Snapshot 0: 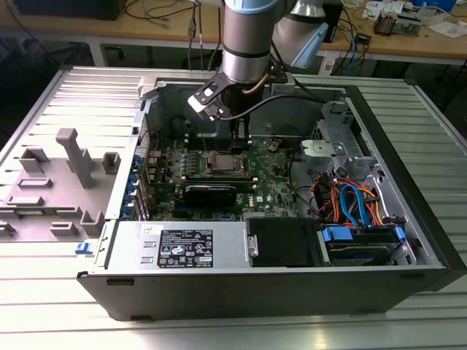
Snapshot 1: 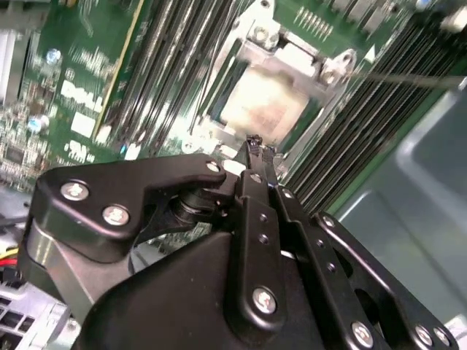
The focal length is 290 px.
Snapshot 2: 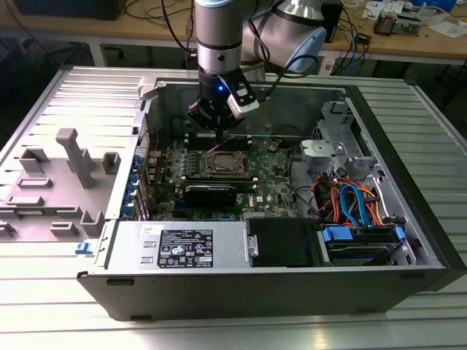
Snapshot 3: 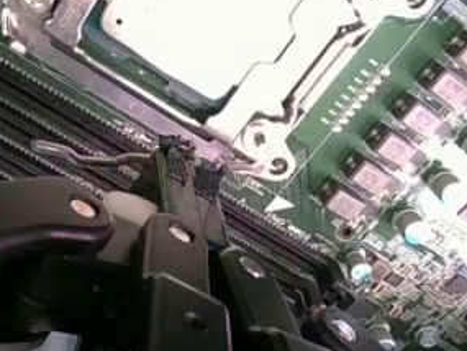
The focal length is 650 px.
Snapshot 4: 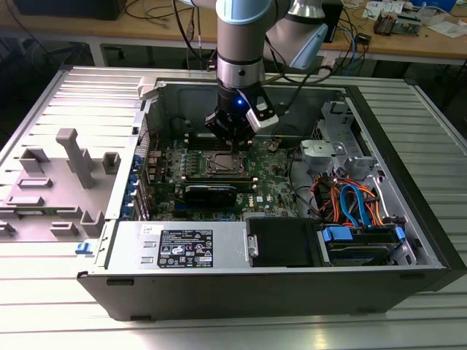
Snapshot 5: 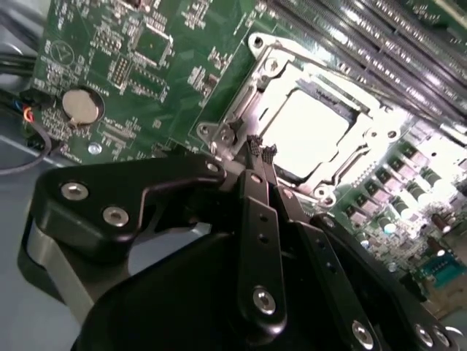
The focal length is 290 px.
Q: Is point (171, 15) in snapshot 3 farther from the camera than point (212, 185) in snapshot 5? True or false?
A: true
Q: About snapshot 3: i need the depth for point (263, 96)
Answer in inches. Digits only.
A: 6.9
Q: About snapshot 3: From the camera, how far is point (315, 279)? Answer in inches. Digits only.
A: 8.2
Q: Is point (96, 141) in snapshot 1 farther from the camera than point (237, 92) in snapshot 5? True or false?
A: true
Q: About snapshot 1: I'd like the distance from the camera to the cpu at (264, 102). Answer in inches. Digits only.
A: 6.7
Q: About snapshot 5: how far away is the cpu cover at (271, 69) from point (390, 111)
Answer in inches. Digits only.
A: 2.8
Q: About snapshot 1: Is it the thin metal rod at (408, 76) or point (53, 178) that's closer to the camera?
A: point (53, 178)
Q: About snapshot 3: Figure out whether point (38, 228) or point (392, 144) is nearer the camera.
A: point (38, 228)
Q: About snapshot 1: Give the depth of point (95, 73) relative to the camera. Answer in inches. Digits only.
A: 6.7
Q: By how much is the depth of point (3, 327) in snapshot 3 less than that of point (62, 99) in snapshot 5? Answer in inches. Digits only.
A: 2.1
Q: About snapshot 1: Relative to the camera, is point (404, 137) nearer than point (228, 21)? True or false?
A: false
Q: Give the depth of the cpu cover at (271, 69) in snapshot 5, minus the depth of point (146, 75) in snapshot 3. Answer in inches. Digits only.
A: -1.2
